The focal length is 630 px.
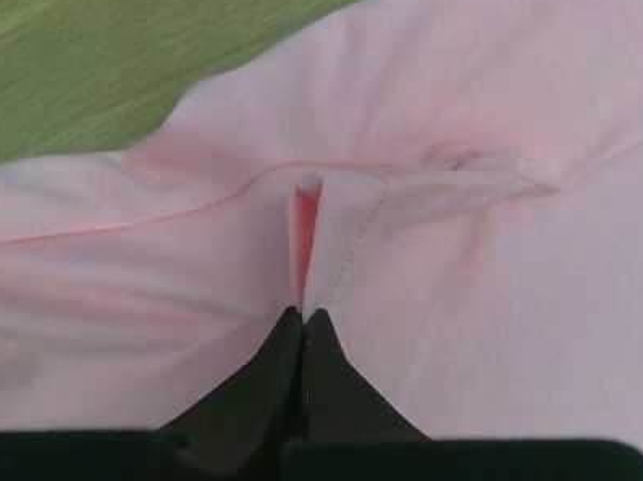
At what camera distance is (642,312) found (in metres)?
0.22

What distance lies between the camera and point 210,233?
0.19m

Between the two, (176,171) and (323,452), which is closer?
(323,452)

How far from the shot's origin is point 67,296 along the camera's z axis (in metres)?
0.18

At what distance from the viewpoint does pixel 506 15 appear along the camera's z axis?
0.21m

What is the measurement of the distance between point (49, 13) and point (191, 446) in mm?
158

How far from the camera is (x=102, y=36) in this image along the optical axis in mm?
186

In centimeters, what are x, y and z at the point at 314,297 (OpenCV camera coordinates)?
(-0.2, 1.7, 19.2)

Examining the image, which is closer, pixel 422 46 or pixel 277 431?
pixel 277 431

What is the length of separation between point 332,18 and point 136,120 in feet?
0.22

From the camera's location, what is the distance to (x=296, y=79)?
191mm

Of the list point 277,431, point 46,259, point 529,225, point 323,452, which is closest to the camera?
point 323,452

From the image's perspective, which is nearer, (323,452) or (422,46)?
(323,452)

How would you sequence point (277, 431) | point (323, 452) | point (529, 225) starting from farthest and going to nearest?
point (529, 225)
point (277, 431)
point (323, 452)

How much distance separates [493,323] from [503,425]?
35 mm

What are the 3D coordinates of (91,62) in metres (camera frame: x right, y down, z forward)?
(-0.068, -0.052, 0.186)

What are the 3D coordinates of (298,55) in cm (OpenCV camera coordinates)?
(-0.7, -5.6, 19.1)

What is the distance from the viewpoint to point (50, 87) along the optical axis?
0.18 meters

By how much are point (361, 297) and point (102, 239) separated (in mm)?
79

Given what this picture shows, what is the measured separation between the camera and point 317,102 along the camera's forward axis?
0.630ft

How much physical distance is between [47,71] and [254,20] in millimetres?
63

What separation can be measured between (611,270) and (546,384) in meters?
0.05

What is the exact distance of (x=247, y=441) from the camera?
2.90 inches
